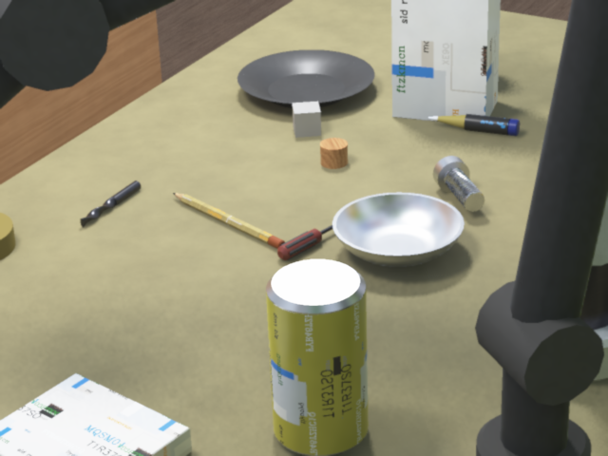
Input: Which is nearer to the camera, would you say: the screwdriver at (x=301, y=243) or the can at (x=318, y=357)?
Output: can
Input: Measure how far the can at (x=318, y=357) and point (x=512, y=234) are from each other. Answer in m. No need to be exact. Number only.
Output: 0.4
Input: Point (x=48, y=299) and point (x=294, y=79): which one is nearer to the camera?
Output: point (x=48, y=299)
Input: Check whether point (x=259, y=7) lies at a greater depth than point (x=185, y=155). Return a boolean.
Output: true
